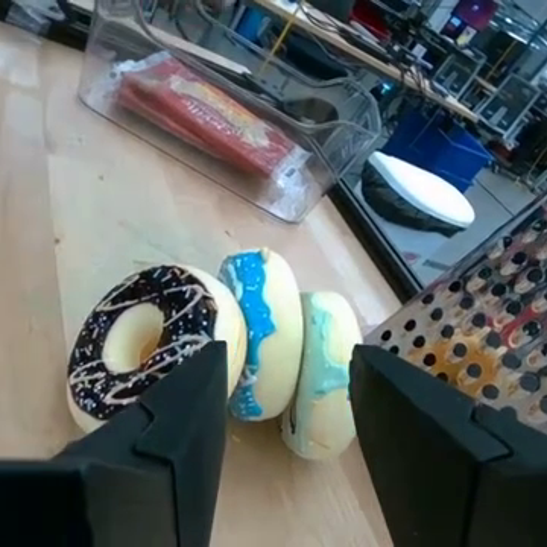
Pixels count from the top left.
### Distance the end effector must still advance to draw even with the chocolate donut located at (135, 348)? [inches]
approx. 3 in

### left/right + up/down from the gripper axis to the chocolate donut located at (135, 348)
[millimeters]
54 mm left / 43 mm down

